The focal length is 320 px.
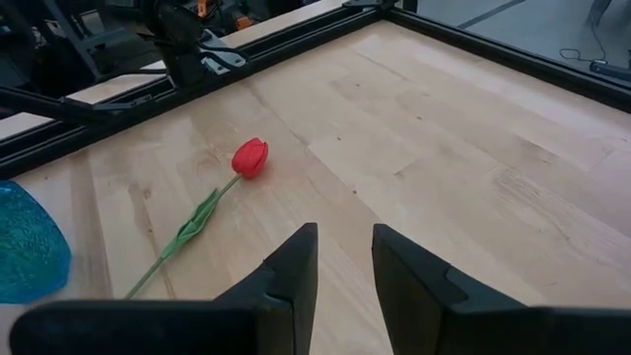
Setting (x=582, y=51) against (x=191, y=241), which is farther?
(x=582, y=51)

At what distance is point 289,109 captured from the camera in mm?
436

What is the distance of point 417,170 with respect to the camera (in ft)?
1.09

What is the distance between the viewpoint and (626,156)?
30.8cm

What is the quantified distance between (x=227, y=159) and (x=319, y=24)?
0.35 m

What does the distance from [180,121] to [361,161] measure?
270 mm

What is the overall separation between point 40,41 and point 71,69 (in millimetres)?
229

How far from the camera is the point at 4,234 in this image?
0.24 metres

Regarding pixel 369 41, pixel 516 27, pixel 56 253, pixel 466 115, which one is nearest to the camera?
pixel 56 253

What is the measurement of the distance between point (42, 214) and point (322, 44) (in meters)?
0.46

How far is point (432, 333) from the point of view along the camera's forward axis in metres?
0.06

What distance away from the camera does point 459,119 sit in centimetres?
37.6

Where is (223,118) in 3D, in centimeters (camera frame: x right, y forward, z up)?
(-13.0, 44.2, 8.5)

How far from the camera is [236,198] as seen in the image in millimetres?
338

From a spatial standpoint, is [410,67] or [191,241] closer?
[191,241]

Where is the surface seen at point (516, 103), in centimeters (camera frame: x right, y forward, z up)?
(24.2, 38.3, 9.3)

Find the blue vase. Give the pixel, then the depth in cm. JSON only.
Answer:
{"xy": [24, 250], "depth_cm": 25.5}

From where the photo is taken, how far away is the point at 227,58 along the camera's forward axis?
0.50 meters
